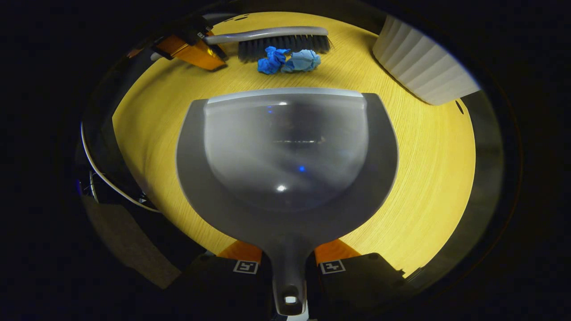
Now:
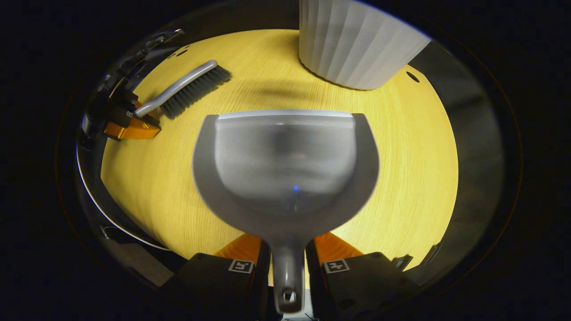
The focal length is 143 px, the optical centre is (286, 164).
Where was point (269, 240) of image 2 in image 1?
on the gripper
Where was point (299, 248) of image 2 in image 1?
on the gripper
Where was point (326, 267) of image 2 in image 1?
on the gripper
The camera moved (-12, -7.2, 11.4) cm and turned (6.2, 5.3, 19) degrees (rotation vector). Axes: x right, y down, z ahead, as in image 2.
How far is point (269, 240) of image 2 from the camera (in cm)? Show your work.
Match in image 1: it moves with the camera, so can't triangulate
Depth by eye ≈ 10.4 cm
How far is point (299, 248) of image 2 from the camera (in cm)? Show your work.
Match in image 1: it moves with the camera, so can't triangulate
Depth by eye ≈ 9.7 cm
